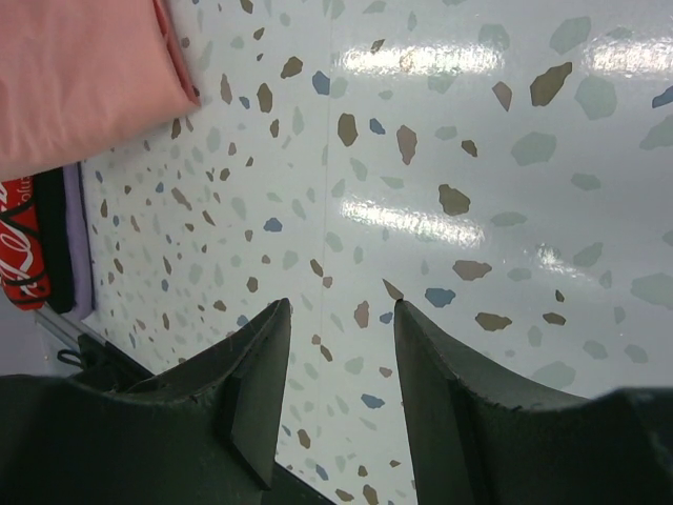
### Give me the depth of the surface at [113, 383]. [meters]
0.528 m.

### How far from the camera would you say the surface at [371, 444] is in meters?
0.308 m.

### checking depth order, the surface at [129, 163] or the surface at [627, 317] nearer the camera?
The surface at [627, 317].

